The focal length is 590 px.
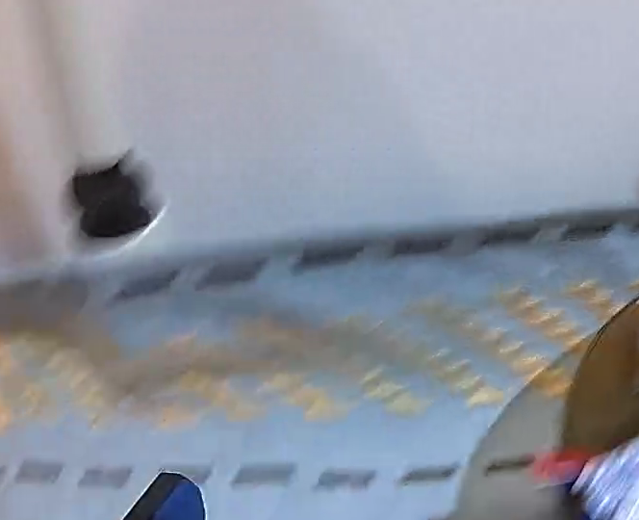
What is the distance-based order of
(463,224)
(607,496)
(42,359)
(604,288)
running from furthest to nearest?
(42,359) → (604,288) → (463,224) → (607,496)

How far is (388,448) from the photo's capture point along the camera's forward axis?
10.59 inches

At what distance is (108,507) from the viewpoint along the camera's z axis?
24.0 cm

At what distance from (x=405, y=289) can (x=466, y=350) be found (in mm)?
48

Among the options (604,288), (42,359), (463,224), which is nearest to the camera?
(463,224)

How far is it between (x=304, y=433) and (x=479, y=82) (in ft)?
0.623

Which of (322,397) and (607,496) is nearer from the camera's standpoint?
(607,496)

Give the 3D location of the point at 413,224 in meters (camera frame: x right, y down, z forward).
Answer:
(0.038, -0.015, 0.240)

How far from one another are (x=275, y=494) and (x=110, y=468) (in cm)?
8.3

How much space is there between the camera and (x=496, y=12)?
0.833 feet

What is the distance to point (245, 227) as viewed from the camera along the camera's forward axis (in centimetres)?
33.0

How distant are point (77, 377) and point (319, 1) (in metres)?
0.222

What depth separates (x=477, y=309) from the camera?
0.269m

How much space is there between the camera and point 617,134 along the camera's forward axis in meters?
0.284

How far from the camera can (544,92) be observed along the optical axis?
0.275 metres

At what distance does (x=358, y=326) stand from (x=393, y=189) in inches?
3.41

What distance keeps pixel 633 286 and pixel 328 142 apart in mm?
173

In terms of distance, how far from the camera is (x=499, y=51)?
26.5 centimetres

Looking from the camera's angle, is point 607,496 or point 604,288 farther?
point 604,288

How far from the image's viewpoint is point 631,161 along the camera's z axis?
0.293 meters

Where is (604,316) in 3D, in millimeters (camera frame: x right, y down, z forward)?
(144, 28, 274)

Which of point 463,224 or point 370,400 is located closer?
point 463,224

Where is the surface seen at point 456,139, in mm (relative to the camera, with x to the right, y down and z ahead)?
(69, -63, 294)
